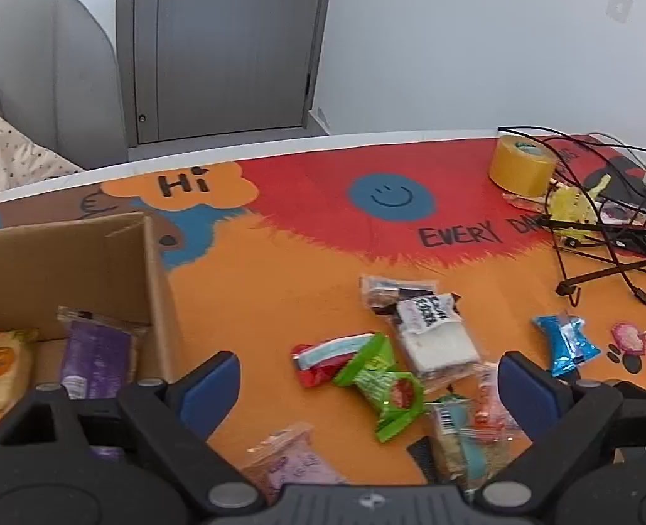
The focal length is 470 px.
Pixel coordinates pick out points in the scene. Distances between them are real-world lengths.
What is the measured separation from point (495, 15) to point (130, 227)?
3.512 feet

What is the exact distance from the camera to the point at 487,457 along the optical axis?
0.254m

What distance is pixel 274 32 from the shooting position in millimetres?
1809

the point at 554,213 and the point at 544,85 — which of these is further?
the point at 544,85

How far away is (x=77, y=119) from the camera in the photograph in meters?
0.790

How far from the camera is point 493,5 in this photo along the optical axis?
980 millimetres

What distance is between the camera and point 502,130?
2.301ft

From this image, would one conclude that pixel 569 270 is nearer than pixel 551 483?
No

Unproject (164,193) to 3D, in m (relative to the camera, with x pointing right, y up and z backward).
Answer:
(-0.163, 0.069, -0.456)

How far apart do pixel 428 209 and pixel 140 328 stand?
1.031ft

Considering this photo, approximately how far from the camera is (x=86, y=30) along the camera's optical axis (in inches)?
28.27

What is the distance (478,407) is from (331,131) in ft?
5.966

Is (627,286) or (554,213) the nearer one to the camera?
(627,286)

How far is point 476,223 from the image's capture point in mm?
477

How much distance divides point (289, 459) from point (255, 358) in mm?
92

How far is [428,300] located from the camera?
0.334 m

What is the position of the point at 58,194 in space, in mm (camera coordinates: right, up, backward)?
(-282, 68, -433)
